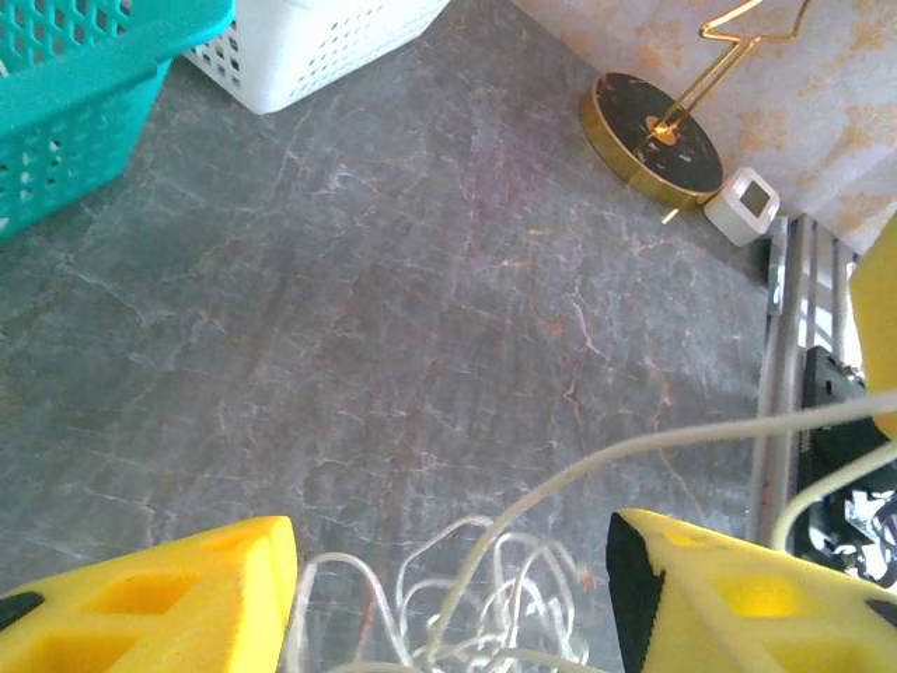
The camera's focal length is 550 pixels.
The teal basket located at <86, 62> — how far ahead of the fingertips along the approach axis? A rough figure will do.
117 mm
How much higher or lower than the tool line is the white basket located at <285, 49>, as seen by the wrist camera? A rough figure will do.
up: 82 mm
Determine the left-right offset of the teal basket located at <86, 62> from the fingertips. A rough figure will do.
left: 112 mm
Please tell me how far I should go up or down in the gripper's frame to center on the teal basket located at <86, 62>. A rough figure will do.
up: 75 mm
